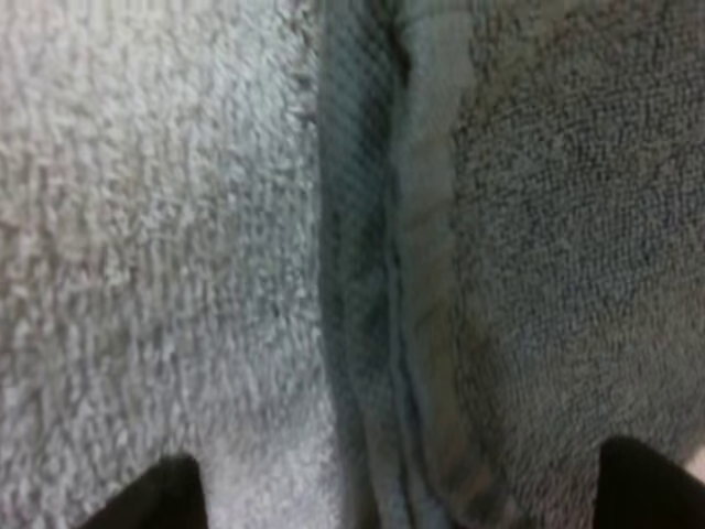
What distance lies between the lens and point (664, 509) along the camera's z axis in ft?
0.25

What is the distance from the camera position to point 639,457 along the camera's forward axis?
0.08 m

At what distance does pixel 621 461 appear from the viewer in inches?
3.33
